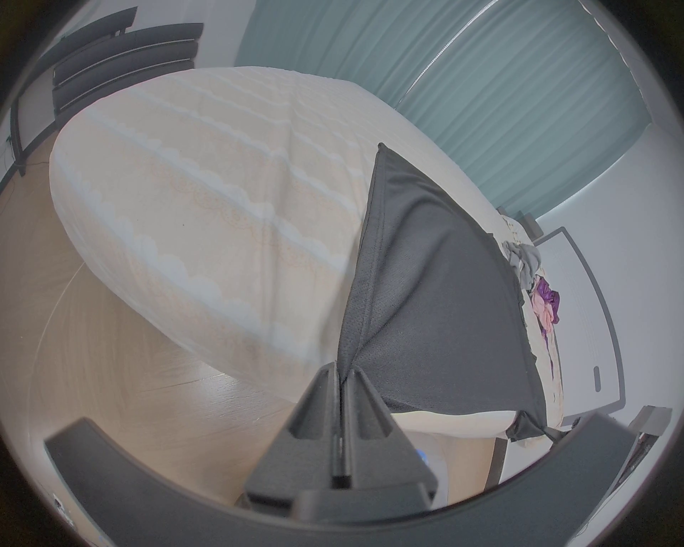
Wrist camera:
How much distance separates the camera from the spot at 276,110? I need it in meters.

0.226 m from the camera.

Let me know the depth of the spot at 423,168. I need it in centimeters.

Somewhere near 44.2 cm.

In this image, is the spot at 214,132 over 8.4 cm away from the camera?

Yes.

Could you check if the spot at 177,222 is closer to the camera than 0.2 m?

Yes.

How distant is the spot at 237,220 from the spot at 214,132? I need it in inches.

That's roughly 5.2 in.

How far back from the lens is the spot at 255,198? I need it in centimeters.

I'd say 14.1 cm.

